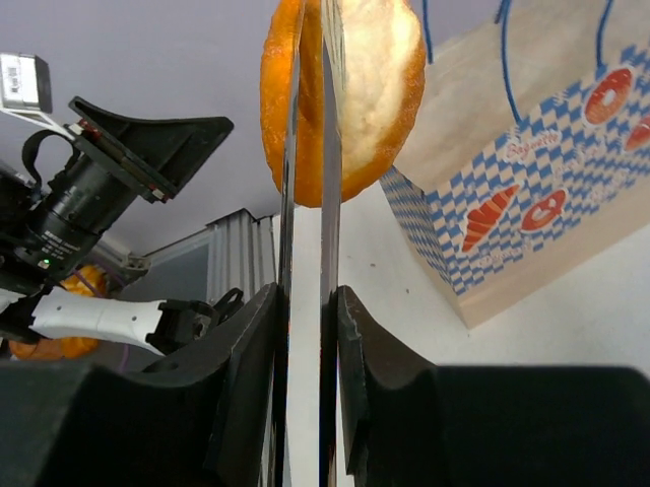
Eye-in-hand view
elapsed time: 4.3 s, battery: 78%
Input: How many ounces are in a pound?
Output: There are 16 ounces in a pound.
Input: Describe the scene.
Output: A gripper with two thin metal blades holds a round, bread-like item above a white surface. A brown paper bag with a blue checked pattern and pastry pictures stands on the right. On the left is another robot arm with black and white parts, in front of a grey wall.
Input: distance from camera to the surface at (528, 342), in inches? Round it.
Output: ~19 inches
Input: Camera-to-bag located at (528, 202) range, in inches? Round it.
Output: ~14 inches
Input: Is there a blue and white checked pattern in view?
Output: Yes, there is a blue and white checked pattern on the paper bag.
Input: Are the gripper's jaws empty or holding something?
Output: The jaws are holding a round, golden-brown piece that looks like bread.
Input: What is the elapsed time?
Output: 4.3 s
